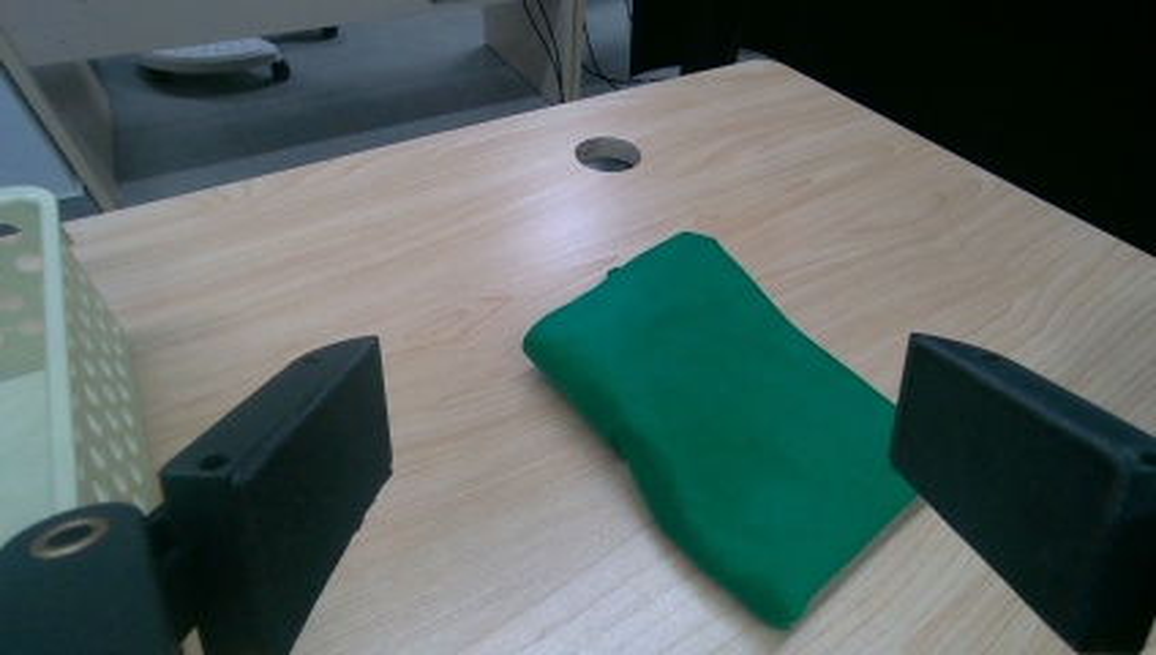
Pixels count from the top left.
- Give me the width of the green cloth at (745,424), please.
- 152 millimetres
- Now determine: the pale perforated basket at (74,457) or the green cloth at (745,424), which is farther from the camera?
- the green cloth
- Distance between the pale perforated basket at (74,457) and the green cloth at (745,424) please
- 225 millimetres
